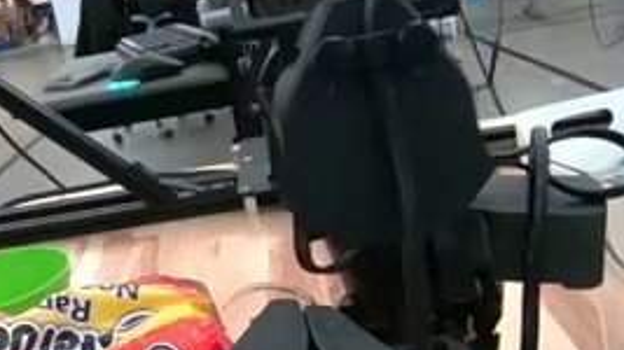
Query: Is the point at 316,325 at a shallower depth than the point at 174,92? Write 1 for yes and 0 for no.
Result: 1
